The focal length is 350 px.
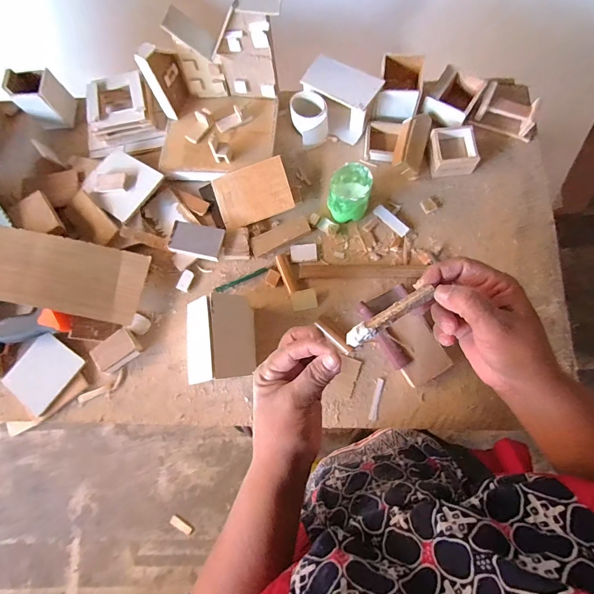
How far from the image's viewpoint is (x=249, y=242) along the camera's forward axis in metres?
0.513

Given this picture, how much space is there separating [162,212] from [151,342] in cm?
20.2

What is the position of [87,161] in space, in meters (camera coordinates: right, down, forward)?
(-0.343, -0.221, 0.573)

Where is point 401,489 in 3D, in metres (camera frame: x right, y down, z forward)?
(0.099, 0.181, 0.329)

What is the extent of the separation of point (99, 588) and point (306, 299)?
1.359 m

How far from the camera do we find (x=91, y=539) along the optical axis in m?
1.218

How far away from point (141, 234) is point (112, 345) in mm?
165

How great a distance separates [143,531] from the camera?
1209mm

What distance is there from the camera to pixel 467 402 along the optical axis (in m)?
0.456

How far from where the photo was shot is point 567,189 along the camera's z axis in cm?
176.1

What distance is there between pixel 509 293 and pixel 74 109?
70.3 centimetres

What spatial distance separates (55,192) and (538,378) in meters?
0.662

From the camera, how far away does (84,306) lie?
1.571 feet

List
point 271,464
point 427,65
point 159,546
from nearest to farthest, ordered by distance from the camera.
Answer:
1. point 271,464
2. point 427,65
3. point 159,546

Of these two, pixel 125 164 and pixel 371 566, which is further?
pixel 125 164

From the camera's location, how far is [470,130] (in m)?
0.529

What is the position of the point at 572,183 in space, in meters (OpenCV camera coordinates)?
(1.331, -0.548, 1.694)

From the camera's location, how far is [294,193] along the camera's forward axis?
0.549 metres

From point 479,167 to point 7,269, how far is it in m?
0.698

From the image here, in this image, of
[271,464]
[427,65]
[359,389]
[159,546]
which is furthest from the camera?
[159,546]

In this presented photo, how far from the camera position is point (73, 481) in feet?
4.150

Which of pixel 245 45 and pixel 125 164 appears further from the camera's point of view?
pixel 125 164

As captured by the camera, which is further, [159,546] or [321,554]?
[159,546]
